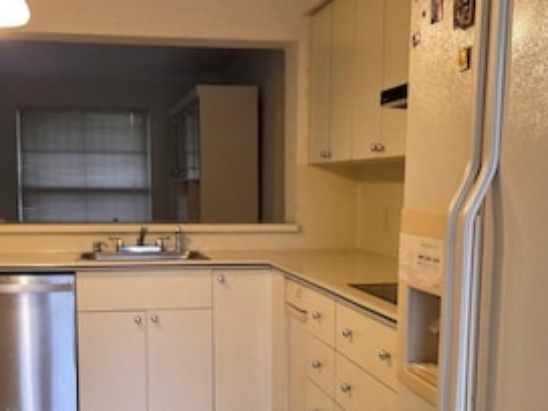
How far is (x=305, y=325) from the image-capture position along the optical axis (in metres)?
3.27

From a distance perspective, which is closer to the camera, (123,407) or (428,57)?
(428,57)

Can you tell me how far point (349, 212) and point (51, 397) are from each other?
191cm

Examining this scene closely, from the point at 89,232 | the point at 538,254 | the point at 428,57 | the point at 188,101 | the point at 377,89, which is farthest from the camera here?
the point at 188,101

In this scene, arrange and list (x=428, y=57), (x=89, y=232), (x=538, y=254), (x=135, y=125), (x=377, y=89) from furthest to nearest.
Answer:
(x=135, y=125)
(x=89, y=232)
(x=377, y=89)
(x=428, y=57)
(x=538, y=254)

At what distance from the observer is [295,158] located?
451cm

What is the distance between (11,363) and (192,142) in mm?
3224

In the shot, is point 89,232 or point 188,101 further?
point 188,101

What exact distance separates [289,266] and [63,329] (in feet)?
3.52

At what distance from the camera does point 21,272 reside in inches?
139

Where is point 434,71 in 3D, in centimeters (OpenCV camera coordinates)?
(30, -25, 155)

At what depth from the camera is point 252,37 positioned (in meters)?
4.39

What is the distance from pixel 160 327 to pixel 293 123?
148 cm

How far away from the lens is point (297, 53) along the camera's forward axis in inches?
176

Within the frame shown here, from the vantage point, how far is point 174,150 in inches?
298

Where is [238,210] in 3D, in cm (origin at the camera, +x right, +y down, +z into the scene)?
(-27, 5, 602)

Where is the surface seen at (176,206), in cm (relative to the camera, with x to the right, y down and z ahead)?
(-93, 2, 760)

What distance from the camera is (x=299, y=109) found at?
4.46 meters

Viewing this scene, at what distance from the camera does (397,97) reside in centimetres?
264

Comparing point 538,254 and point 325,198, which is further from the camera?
point 325,198

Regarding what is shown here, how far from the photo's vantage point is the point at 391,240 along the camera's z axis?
3988 mm

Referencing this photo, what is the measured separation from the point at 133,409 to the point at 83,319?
50 cm

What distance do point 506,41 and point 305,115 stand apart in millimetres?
3135
